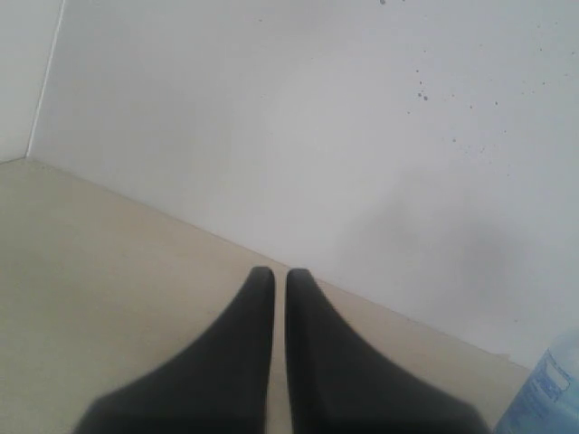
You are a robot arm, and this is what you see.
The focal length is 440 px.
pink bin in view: N.
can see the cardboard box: N.
